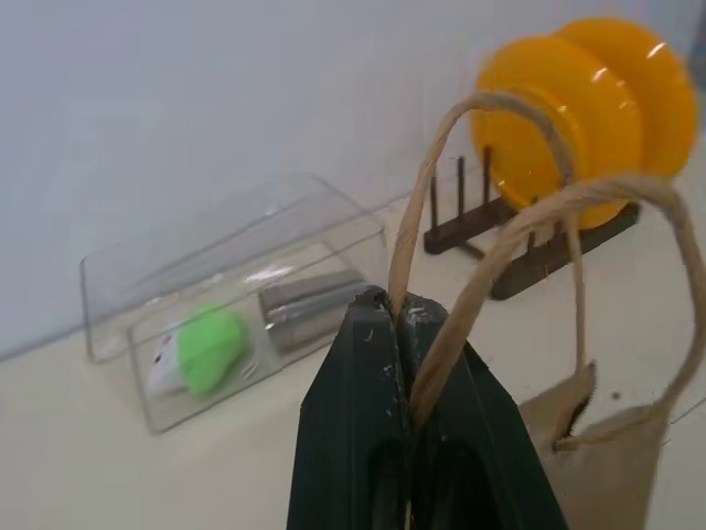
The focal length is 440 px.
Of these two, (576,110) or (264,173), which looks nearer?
(576,110)

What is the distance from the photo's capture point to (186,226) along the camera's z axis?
48.4 cm

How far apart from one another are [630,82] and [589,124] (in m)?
0.071

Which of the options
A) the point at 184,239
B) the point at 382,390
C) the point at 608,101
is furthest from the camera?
the point at 184,239

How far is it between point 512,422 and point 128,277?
0.496 m

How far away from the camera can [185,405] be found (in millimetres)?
363

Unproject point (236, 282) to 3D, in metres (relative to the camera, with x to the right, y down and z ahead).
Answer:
(-0.130, 0.014, 0.488)

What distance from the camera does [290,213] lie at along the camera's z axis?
20.80 inches

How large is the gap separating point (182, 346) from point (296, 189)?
9.42 inches

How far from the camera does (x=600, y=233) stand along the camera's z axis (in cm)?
43.8

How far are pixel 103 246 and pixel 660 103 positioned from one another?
0.540 metres

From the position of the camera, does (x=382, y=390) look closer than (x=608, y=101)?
Yes

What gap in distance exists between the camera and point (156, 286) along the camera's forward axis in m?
0.485

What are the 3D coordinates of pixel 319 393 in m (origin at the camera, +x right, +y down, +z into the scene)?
(-0.005, 0.019, 0.065)

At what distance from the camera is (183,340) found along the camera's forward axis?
353mm

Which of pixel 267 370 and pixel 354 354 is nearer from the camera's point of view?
pixel 354 354

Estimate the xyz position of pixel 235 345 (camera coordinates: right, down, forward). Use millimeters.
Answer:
(-102, 66, 379)

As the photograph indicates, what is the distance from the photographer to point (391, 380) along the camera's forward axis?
6.3cm

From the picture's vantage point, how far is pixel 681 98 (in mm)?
354

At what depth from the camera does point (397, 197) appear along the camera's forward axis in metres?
0.583

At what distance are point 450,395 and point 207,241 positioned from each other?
0.478m

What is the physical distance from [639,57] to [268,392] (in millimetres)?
421

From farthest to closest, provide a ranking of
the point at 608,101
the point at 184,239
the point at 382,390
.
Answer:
the point at 184,239 > the point at 608,101 > the point at 382,390
